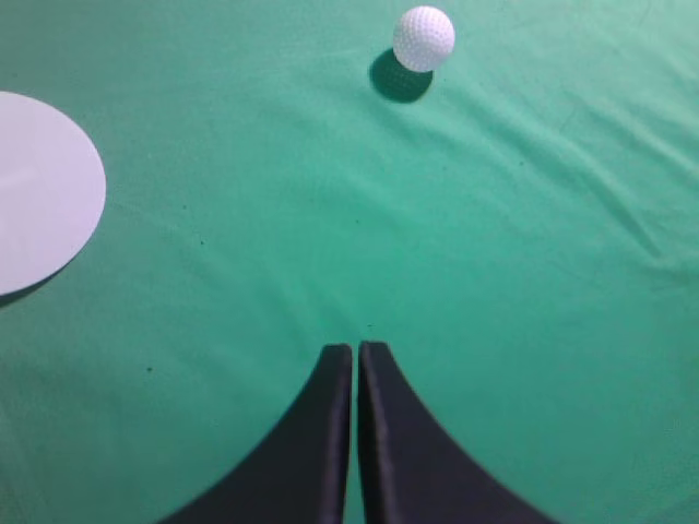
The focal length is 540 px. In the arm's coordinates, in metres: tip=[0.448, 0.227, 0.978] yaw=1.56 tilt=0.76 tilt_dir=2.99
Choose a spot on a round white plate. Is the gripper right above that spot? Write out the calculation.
Round white plate: pixel (51, 171)
Going straight down, the gripper lands at: (307, 428)
Gap right in the picture ≈ -0.148 m
Gap up in the picture ≈ 0.131 m
Picture right, in the arm's axes = (cos(yaw), sin(yaw)) = (cos(1.56), sin(1.56)) = (0.011, 1.000)
Picture up, in the arm's axes = (-sin(yaw), cos(yaw)) = (-1.000, 0.011)
Move = gap right * picture right + gap up * picture up = -0.148 * (0.011, 1.000) + 0.131 * (-1.000, 0.011) = (-0.133, -0.147) m
Target = tip + move = (0.448, 0.227) + (-0.133, -0.147) = (0.315, 0.080) m
Distance to move = sqrt((-0.133)^2 + (-0.147)^2) = 0.198 m
Lined up (within 0.02 m)? 0.198 >= 0.02, so no
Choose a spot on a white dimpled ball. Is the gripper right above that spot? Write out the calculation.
White dimpled ball: pixel (423, 37)
Going straight down, the gripper lands at: (307, 428)
Gap right in the picture ≈ 0.059 m
Gap up in the picture ≈ 0.227 m
Picture right, in the arm's axes = (cos(yaw), sin(yaw)) = (cos(1.56), sin(1.56)) = (0.011, 1.000)
Picture up, in the arm's axes = (-sin(yaw), cos(yaw)) = (-1.000, 0.011)
Move = gap right * picture right + gap up * picture up = 0.059 * (0.011, 1.000) + 0.227 * (-1.000, 0.011) = (-0.226, 0.061) m
Target = tip + move = (0.448, 0.227) + (-0.226, 0.061) = (0.222, 0.288) m
Distance to move = sqrt((-0.226)^2 + 0.061^2) = 0.234 m
Lined up (within 0.02 m)? 0.234 >= 0.02, so no
